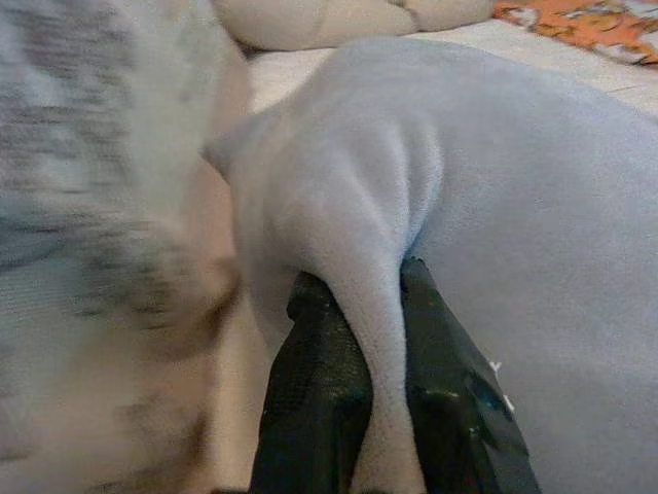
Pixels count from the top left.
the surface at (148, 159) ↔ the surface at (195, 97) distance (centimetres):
20
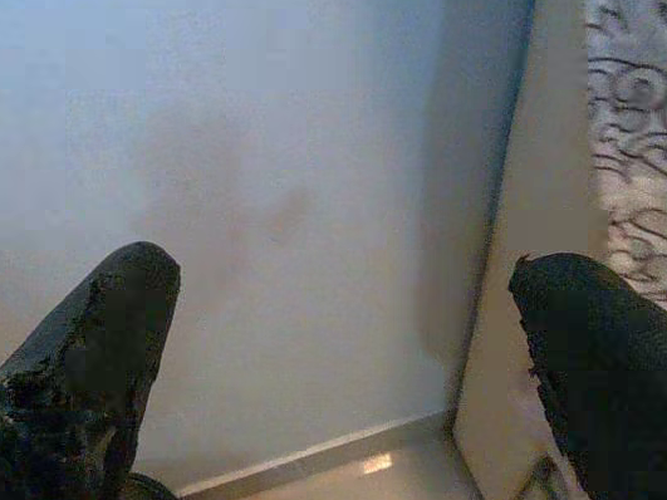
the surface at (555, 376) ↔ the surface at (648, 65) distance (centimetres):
14
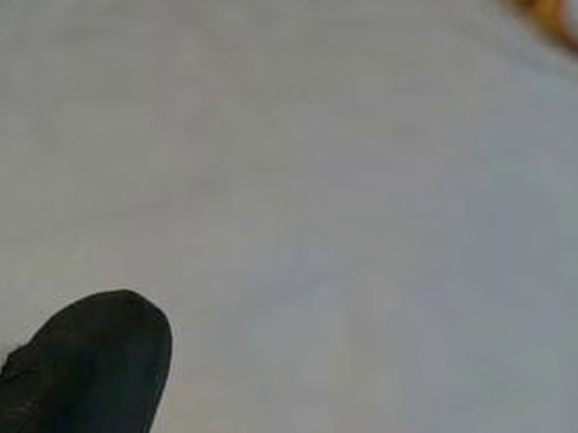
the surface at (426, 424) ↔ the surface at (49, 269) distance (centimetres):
24
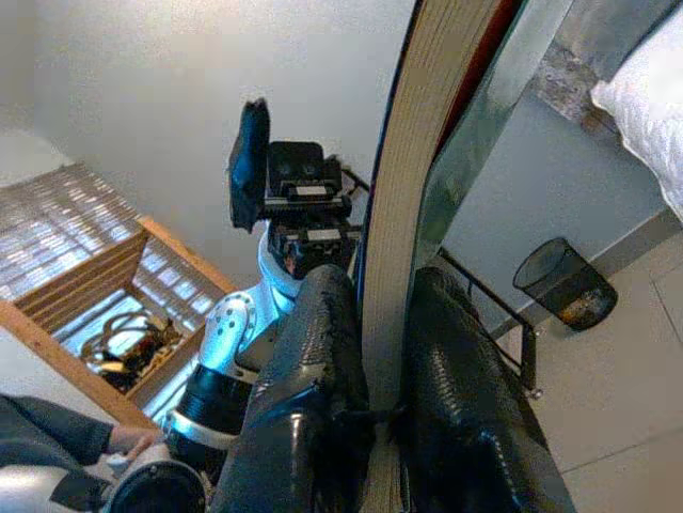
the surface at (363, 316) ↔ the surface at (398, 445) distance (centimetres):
2
